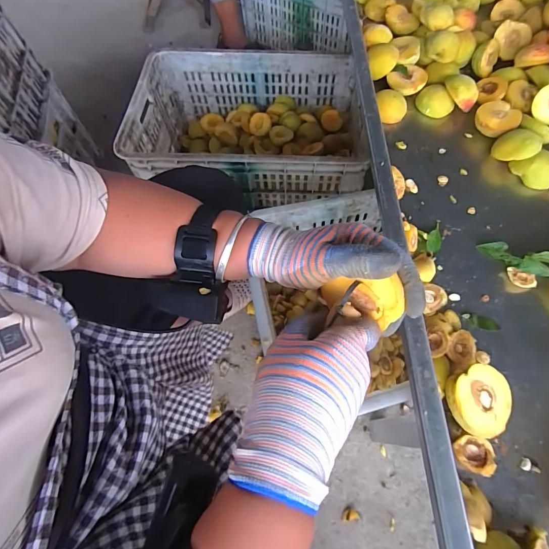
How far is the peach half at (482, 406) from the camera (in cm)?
34.0
